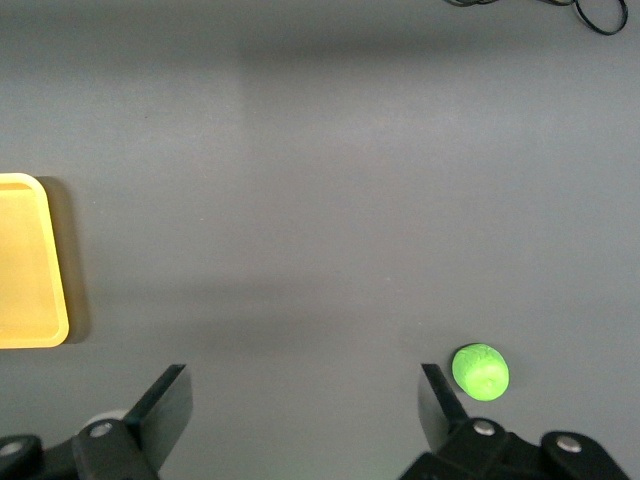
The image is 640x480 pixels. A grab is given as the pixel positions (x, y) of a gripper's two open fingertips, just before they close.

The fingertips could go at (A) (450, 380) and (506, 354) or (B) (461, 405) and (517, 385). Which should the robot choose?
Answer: A

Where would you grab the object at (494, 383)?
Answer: [[454, 388], [506, 354]]

